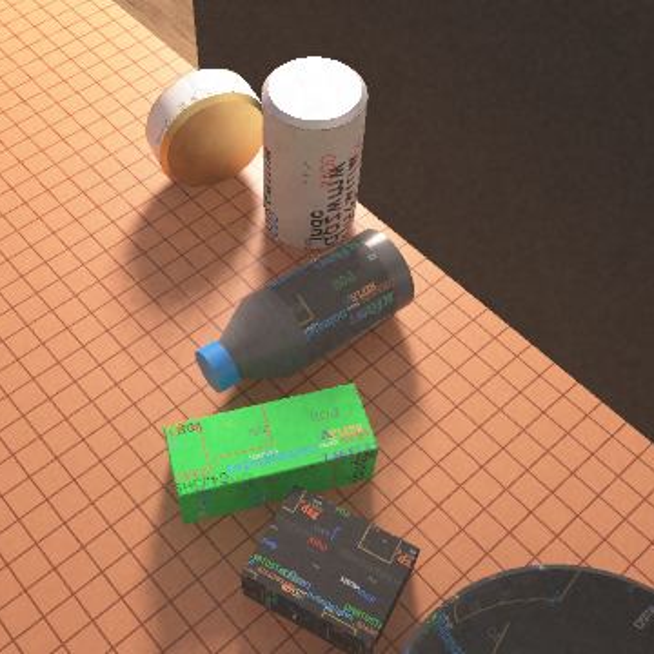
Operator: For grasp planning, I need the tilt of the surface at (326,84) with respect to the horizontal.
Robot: 0 degrees.
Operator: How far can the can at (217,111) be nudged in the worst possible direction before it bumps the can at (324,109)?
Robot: 0.025 metres.
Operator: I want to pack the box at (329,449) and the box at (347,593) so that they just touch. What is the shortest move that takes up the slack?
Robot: 0.006 metres.
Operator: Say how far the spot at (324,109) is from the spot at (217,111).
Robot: 0.100 metres.
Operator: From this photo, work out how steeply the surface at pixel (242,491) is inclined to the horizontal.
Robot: 89 degrees.
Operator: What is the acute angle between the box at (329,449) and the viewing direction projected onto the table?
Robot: 70 degrees.
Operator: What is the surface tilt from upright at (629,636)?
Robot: 29 degrees.
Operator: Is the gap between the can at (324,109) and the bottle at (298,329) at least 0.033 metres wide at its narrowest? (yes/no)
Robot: No.
